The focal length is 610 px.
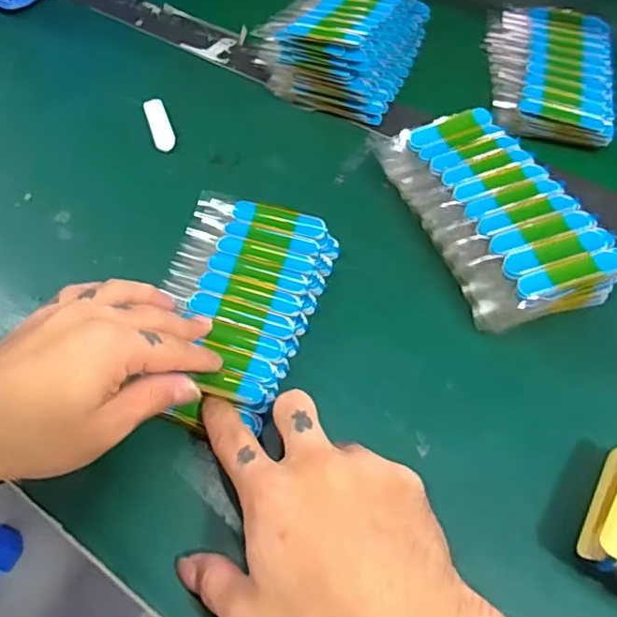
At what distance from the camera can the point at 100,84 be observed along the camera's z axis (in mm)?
484

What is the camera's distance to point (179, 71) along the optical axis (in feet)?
1.640

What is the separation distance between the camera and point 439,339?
1.229 ft

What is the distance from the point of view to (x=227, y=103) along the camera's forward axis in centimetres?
48.1

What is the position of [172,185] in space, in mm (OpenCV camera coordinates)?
(-102, -92, 435)

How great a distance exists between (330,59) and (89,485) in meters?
0.340

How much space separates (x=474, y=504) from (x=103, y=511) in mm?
193

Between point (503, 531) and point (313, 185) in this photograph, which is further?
point (313, 185)

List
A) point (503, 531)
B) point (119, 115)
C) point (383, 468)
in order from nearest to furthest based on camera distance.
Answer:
point (383, 468)
point (503, 531)
point (119, 115)

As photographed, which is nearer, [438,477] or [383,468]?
[383,468]

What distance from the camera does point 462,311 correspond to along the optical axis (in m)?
0.382

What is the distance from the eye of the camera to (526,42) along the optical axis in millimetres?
516

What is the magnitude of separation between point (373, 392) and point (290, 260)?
9.4cm

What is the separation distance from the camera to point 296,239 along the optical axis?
390mm

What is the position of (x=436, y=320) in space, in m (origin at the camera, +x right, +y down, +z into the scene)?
(0.076, 0.005, 0.380)

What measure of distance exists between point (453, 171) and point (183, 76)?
0.248 meters

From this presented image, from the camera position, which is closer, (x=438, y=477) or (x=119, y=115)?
(x=438, y=477)

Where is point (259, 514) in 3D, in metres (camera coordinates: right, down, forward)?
(-0.022, 0.084, 0.258)

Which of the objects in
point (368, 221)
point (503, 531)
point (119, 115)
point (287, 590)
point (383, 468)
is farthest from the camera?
point (119, 115)

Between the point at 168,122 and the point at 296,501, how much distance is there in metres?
0.327

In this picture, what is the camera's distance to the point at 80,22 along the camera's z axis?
21.08 inches

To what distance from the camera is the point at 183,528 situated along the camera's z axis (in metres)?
0.313

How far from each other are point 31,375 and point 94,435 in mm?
39
